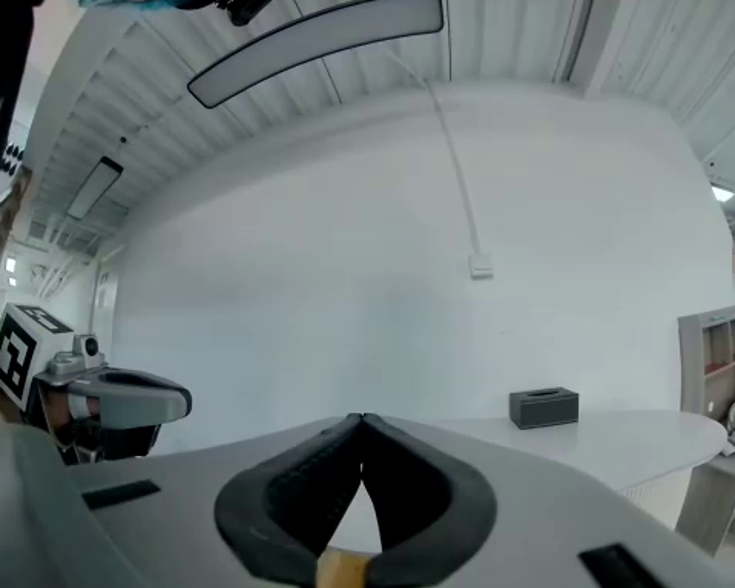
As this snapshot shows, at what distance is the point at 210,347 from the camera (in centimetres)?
114.2

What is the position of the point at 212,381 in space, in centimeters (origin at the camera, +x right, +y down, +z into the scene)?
(-86.2, 48.7, 109.2)

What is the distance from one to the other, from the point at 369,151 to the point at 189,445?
2053 mm

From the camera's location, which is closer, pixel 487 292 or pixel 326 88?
pixel 487 292

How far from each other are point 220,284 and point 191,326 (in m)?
0.346

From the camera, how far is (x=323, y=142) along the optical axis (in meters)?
1.264

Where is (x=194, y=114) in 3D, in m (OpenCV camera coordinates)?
(-1.246, -1.321, 1.189)

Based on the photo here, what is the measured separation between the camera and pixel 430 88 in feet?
3.863

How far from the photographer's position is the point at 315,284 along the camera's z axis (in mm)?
1052

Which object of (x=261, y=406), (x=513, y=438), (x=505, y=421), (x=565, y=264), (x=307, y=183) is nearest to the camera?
(x=513, y=438)

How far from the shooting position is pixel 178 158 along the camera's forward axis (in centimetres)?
154.2

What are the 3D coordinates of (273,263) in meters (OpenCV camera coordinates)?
(-0.484, -0.161, 1.142)

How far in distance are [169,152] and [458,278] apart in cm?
244.1

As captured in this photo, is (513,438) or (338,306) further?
(338,306)

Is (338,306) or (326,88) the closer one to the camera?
(338,306)

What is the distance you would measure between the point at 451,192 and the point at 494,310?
55.8 cm

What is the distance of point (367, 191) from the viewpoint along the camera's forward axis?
3.595 ft

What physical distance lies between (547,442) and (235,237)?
1.696 metres

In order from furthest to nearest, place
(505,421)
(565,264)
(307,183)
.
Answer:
(307,183) > (565,264) > (505,421)

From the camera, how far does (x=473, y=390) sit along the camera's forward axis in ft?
2.596

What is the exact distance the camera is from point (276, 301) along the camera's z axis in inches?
42.80

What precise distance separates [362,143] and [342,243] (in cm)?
63.2

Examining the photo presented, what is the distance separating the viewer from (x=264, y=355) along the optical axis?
104.1 cm
